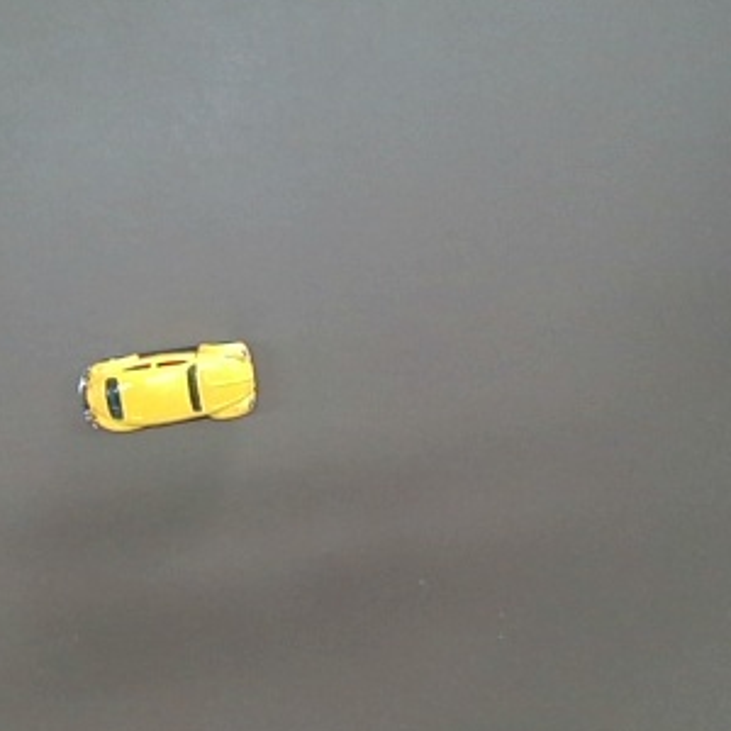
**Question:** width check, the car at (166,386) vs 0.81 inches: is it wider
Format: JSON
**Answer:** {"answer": true}

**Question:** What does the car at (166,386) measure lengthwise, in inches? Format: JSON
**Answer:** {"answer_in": 4.2}

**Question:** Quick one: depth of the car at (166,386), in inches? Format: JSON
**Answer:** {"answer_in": 22.8}

